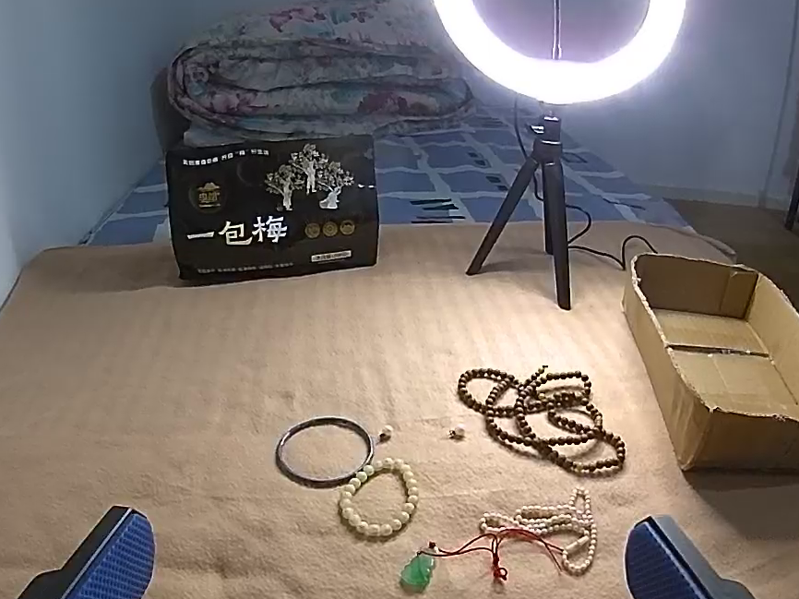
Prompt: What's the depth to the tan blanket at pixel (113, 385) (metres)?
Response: 0.472 metres or so.

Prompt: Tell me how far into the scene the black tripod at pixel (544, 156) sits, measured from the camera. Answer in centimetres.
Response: Depth: 56.4 centimetres.

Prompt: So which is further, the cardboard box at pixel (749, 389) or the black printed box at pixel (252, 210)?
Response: The black printed box is further.

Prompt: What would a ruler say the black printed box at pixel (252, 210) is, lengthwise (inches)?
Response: Best guess, 9.2 inches.

